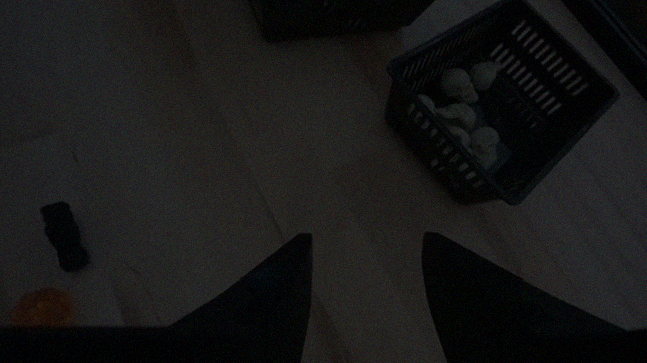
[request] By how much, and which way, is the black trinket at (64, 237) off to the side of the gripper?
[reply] left 14.8 cm
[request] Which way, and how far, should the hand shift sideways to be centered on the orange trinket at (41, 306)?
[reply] left 15.0 cm
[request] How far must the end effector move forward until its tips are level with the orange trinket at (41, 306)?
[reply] 4.9 cm
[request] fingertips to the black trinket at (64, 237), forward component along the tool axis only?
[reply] 7.1 cm
